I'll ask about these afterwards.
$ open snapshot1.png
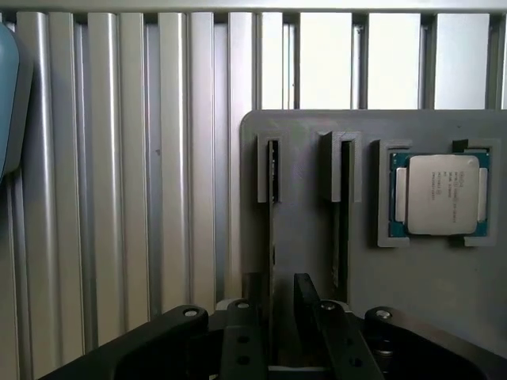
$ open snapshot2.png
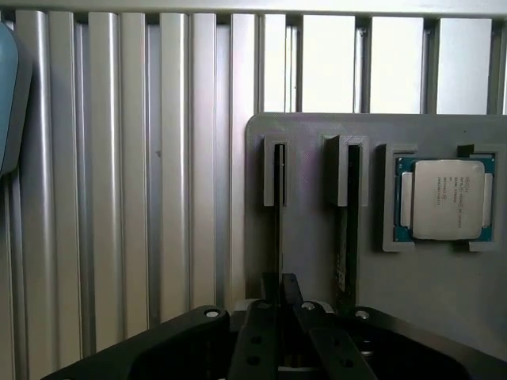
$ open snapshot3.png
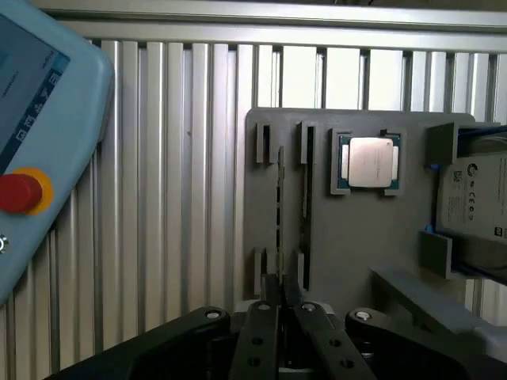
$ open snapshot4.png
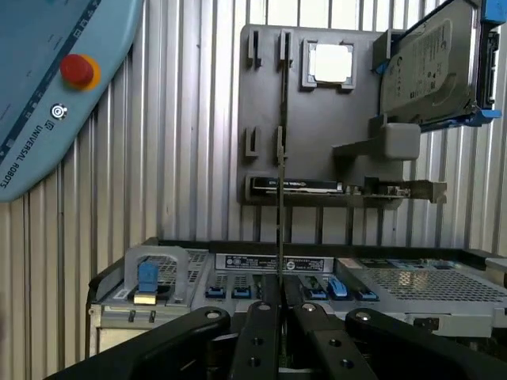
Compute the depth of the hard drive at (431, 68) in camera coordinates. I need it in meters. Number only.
0.283
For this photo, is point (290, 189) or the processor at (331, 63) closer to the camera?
point (290, 189)
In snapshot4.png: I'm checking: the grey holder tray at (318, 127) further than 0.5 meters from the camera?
nope
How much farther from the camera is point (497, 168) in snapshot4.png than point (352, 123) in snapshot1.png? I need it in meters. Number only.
0.231
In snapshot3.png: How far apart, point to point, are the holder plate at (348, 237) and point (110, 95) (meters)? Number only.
0.239
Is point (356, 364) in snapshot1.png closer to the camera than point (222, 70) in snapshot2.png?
yep
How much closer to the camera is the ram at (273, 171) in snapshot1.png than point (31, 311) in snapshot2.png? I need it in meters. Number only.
0.025
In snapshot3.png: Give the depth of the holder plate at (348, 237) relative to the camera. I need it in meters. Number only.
0.281
